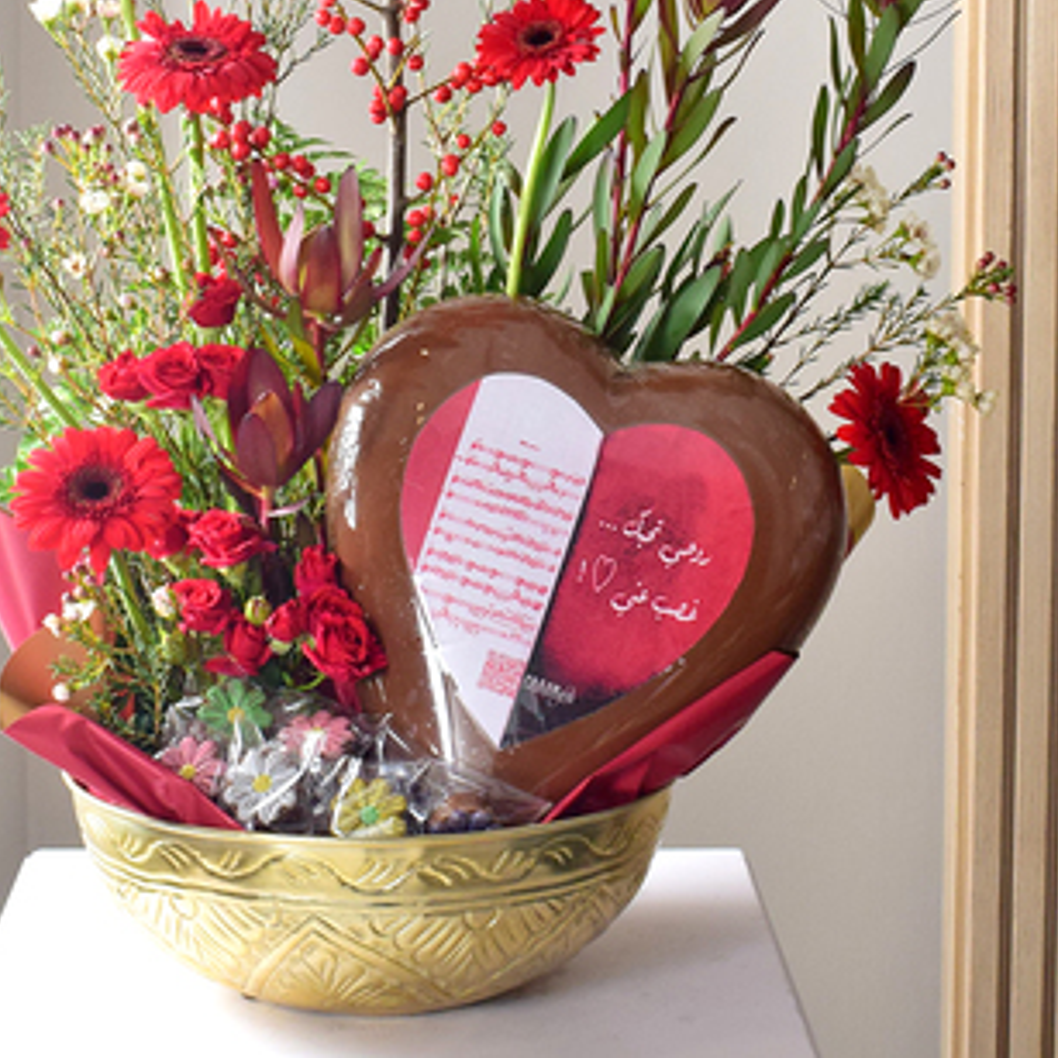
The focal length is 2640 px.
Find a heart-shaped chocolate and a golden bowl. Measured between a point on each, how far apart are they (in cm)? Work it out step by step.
Heart-shaped chocolate: pixel (570, 535), depth ≈ 111.6 cm
Golden bowl: pixel (373, 901), depth ≈ 108.3 cm
Gap across the image ≈ 16.8 cm
Depth gap = 111.6 - 108.3 = 3.3 cm
Total distance = sqrt(gap across the image^2 + depth gap^2) = sqrt(16.8^2 + 3.3^2) = 17.1 cm
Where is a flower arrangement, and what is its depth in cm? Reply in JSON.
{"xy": [315, 239], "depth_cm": 109.9}
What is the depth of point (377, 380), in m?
1.13
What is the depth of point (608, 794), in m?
1.11
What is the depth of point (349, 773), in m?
1.11
